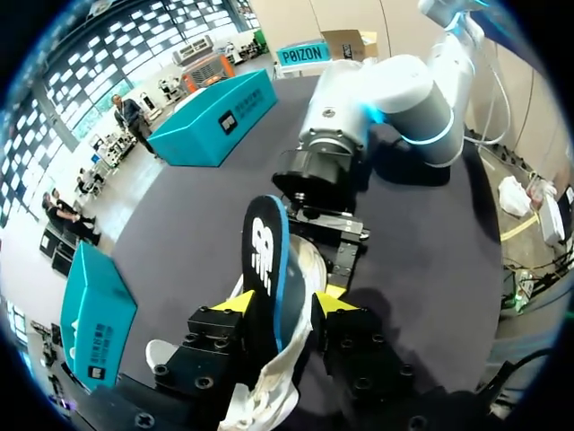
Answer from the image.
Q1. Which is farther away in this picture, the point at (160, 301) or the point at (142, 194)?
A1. point at (142, 194)

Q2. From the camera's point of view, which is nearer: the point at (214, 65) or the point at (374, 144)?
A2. point at (374, 144)

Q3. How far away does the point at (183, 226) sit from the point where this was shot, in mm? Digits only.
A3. 383

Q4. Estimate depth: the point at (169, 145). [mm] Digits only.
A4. 444

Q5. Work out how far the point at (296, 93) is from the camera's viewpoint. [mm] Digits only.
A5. 600

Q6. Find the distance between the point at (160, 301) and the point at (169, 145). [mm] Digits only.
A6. 416

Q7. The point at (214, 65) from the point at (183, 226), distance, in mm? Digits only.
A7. 3072

